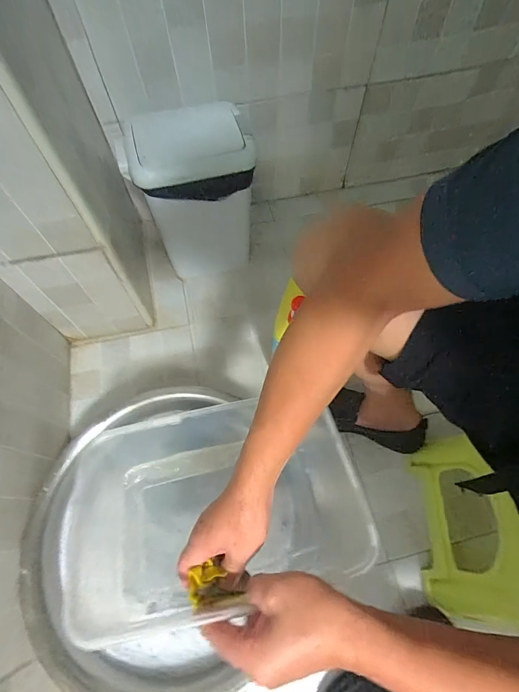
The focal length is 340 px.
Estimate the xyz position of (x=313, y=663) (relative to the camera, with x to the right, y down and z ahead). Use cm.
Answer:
(4.4, 25.8, 28.0)

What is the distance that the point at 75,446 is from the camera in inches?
23.92

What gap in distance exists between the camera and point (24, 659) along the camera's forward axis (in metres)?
0.489

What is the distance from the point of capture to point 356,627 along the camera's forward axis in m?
0.281

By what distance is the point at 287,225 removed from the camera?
983 mm

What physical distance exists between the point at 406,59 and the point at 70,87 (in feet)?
2.418

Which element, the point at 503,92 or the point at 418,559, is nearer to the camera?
the point at 418,559

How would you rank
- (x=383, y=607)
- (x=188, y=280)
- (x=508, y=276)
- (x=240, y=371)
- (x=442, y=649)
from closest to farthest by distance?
1. (x=508, y=276)
2. (x=442, y=649)
3. (x=383, y=607)
4. (x=240, y=371)
5. (x=188, y=280)

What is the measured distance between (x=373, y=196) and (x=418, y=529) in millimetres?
942

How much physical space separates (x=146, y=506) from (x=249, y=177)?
2.101 ft

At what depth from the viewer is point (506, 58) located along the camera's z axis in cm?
88.6

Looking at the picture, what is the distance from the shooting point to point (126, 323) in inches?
33.62

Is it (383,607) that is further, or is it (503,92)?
(503,92)

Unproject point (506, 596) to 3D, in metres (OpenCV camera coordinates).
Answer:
(0.346, 0.351, 0.483)

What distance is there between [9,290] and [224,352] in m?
0.447

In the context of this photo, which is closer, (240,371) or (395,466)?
(395,466)

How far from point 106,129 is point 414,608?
3.839 ft

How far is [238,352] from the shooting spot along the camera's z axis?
822mm

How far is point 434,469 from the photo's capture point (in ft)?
2.155

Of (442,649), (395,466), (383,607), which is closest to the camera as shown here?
(442,649)

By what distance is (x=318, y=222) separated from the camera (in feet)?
3.271

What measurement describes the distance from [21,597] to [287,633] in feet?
1.464

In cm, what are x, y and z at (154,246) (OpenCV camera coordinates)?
(-31.1, -29.6, 102.4)
